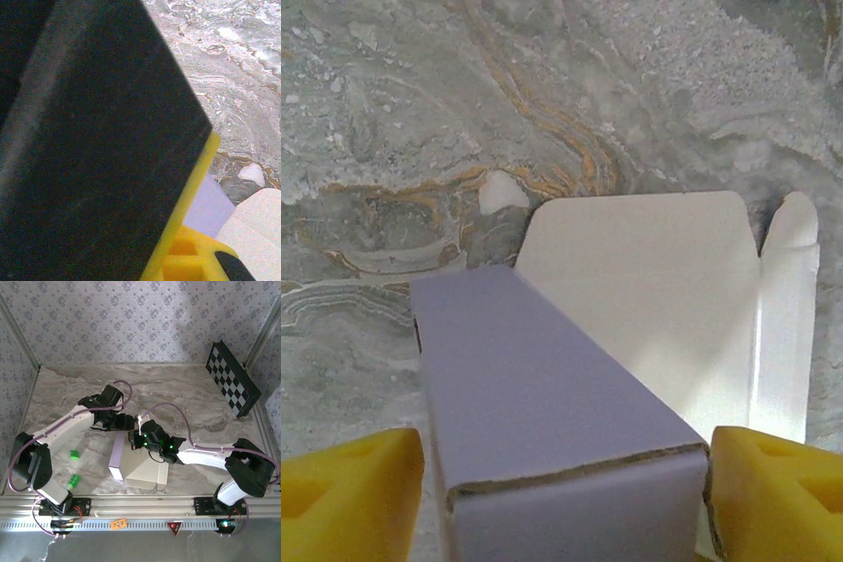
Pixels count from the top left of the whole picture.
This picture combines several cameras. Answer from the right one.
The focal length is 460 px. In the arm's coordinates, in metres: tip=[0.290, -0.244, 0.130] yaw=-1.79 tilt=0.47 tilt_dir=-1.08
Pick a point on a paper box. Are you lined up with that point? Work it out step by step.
Paper box: at (658, 305)
Spot straight below the gripper: (564, 454)
Offset right in the picture ≈ 0.096 m
Offset up in the picture ≈ 0.003 m
Picture right, in the arm's axes = (cos(yaw), sin(yaw)) = (cos(-1.79), sin(-1.79)) = (-0.217, -0.976)
Picture up, in the arm's axes = (-sin(yaw), cos(yaw)) = (0.976, -0.217)
Move = offset right × picture right + offset up × picture up = 0.096 × (-0.217, -0.976) + 0.003 × (0.976, -0.217) = (-0.018, -0.094) m
Target = tip + move = (0.290, -0.244) + (-0.018, -0.094) = (0.272, -0.338) m
Length of the move = √((-0.018)² + (-0.094)²) = 0.096 m
Lined up (within 0.02 m)? 0.096 ≥ 0.02, so no
